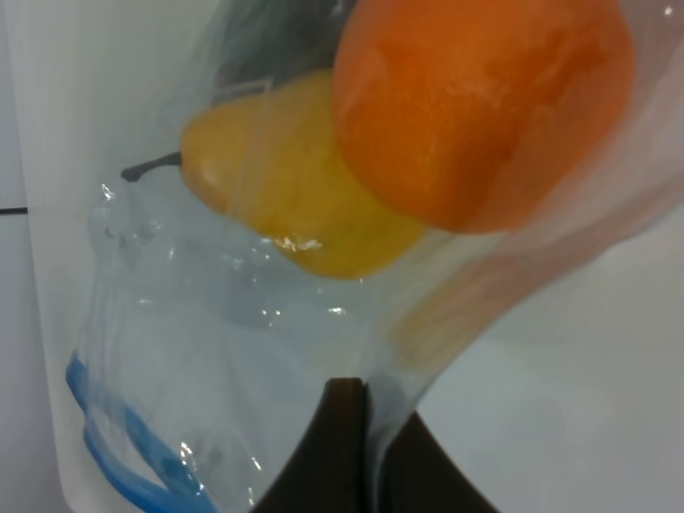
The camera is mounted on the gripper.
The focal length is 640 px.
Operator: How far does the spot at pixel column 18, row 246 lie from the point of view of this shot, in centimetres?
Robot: It's roughly 60.6 centimetres from the lens.
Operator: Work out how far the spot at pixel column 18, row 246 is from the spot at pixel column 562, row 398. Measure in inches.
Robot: I get 21.7 inches.
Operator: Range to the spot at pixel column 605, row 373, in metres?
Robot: Close to 0.184 metres.
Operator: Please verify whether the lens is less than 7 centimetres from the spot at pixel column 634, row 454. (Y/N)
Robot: N
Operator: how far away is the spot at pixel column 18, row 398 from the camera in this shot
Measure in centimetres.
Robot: Roughly 63.3 centimetres.
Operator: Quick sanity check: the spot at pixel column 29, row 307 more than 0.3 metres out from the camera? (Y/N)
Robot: Y
